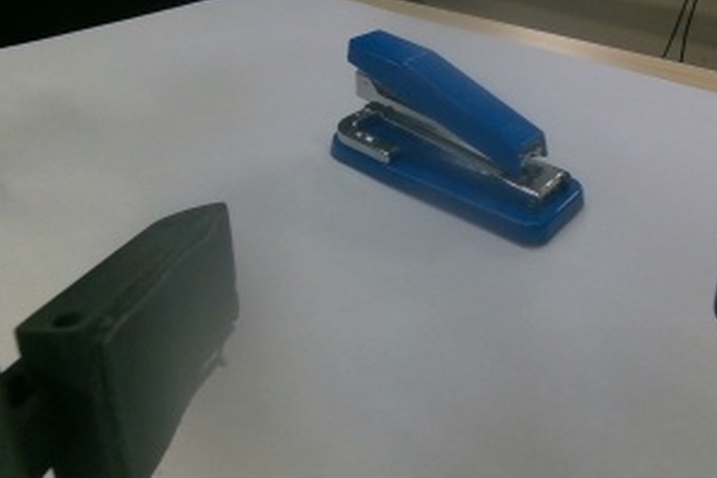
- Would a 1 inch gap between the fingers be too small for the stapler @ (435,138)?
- yes
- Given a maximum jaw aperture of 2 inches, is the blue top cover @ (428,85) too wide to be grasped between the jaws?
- no
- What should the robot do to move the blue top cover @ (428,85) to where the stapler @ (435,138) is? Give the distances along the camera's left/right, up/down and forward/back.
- right 0.1 inches, down 0.9 inches and forward 0.5 inches
